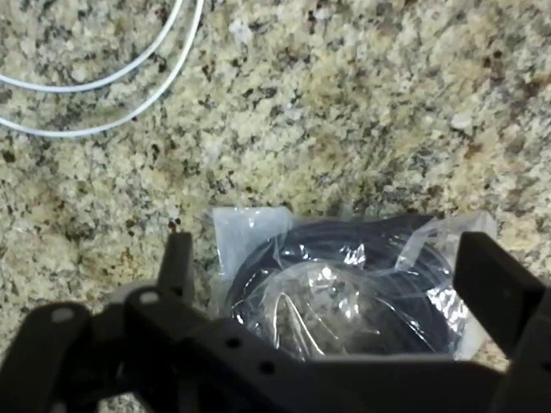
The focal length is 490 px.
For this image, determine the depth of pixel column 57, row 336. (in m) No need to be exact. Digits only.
0.10
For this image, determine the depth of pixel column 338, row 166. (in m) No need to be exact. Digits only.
0.27
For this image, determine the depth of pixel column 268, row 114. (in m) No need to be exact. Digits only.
0.26
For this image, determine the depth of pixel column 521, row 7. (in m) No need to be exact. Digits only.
0.24
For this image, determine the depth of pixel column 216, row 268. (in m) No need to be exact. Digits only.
0.30
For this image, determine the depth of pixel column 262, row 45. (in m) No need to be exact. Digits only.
0.25
